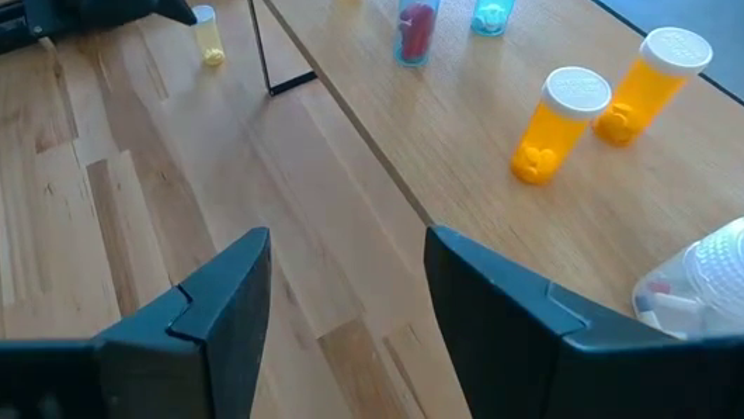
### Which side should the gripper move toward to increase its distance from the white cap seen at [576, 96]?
Left.

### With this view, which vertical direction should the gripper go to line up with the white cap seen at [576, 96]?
Up.

